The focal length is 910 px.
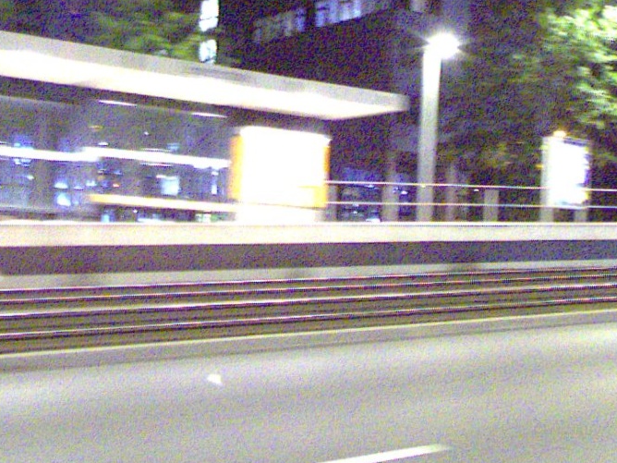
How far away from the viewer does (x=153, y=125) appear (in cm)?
3294

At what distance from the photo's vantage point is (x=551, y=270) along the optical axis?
19.1m

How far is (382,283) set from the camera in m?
15.9

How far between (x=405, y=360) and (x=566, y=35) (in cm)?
3624

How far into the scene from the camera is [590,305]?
12079mm

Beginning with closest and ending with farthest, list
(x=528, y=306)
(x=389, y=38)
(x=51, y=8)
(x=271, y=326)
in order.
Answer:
(x=271, y=326)
(x=528, y=306)
(x=51, y=8)
(x=389, y=38)

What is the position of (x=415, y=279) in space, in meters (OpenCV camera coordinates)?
(1.81, 0.80, 16.72)

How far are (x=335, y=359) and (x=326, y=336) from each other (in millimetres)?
964

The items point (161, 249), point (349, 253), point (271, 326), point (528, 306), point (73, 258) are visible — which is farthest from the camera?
point (349, 253)

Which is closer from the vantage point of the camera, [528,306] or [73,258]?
[528,306]

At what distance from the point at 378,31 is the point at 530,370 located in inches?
2035

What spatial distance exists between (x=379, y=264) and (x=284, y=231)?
10.6 feet

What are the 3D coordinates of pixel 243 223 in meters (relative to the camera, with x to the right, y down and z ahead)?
(-1.25, -0.14, 16.96)

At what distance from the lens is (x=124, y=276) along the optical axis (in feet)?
48.1

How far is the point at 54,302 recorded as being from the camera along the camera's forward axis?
11.2m

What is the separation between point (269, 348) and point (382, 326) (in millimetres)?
1849

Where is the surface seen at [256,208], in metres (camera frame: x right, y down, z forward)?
(-1.17, -0.49, 19.81)

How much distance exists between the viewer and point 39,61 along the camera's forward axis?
1574 cm

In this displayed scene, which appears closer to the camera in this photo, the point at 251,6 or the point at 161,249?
the point at 161,249

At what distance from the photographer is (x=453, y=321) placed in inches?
413

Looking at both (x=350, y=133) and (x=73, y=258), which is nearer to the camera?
(x=73, y=258)

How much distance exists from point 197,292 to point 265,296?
2.02 metres

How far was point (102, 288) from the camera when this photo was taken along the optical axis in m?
12.8
